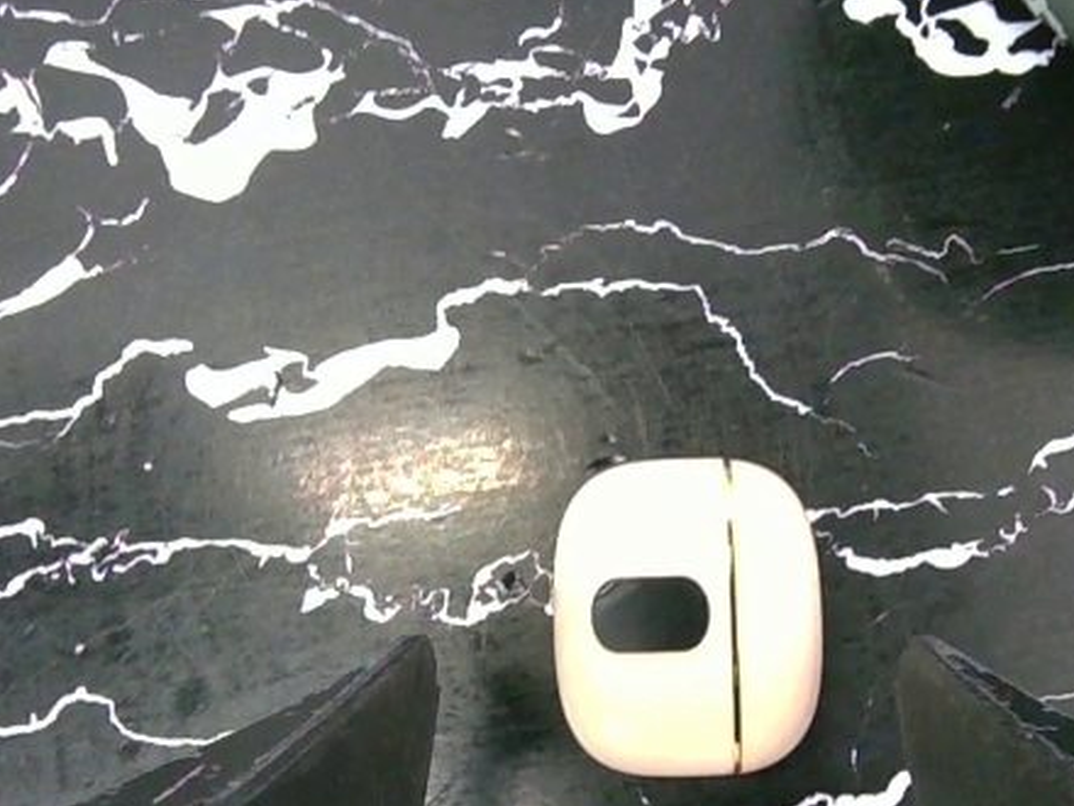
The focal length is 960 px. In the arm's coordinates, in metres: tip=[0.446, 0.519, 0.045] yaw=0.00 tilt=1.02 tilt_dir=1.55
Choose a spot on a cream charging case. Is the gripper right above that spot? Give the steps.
Cream charging case: pixel (687, 560)
Going straight down, the gripper lands at: (659, 653)
Offset right in the image ≈ 0.004 m
Offset up in the image ≈ 0.015 m
Image right, in the arm's axes = (cos(yaw), sin(yaw)) = (cos(0.00), sin(0.00)) = (1.000, 0.000)
Image up, in the arm's axes = (-sin(yaw), cos(yaw)) = (0.000, 1.000)
Move = offset right × image right + offset up × image up = 0.004 × (1.000, 0.000) + 0.015 × (0.000, 1.000) = (0.004, 0.015) m
Goal = tip + move = (0.446, 0.519) + (0.004, 0.015) = (0.450, 0.534) m
Distance to move = √(0.004² + 0.015²) = 0.016 m
Lined up (within 0.02 m)? 0.016 < 0.02, so yes
